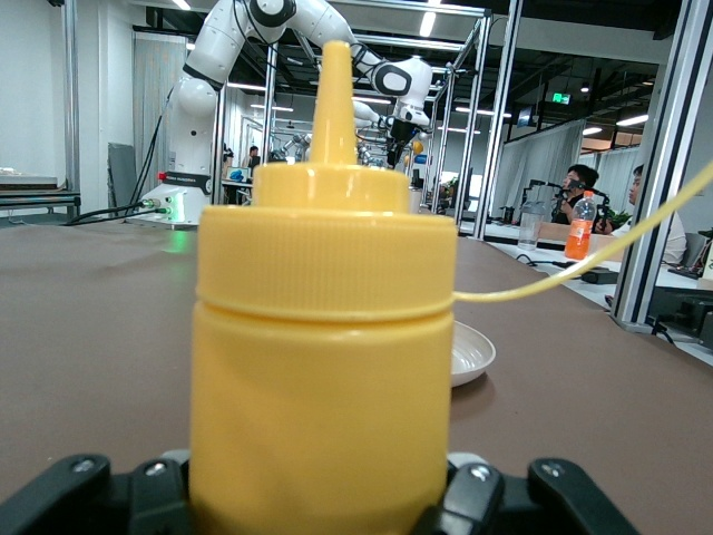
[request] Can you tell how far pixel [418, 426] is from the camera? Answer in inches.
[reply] 3.4
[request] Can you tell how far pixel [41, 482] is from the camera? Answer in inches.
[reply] 3.6
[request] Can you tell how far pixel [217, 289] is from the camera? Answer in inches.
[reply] 3.3
